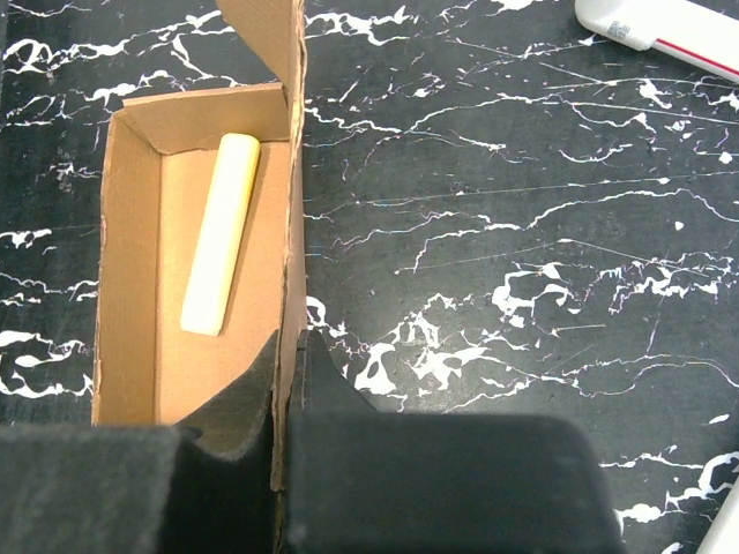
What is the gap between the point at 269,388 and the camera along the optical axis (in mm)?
94

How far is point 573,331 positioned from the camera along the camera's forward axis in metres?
0.278

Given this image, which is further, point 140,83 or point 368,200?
point 140,83

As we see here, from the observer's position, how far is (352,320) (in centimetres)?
28.1

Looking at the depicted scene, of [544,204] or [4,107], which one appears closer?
[544,204]

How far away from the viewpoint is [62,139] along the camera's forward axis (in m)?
0.311

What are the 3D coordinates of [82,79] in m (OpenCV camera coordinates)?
(-0.194, -0.134, 0.320)

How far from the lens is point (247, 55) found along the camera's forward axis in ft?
1.051

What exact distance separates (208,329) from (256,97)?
12.9cm

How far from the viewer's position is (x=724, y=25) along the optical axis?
0.289 meters

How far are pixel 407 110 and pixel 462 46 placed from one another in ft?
0.180

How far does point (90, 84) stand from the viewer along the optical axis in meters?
0.319

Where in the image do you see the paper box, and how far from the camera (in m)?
[134, 300], 0.256 m

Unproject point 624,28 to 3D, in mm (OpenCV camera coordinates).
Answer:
(143, -141, 297)

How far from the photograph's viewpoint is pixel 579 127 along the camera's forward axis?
0.998 feet

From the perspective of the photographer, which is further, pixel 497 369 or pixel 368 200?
pixel 368 200

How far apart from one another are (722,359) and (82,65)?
0.423 m

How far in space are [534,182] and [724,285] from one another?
0.367 ft
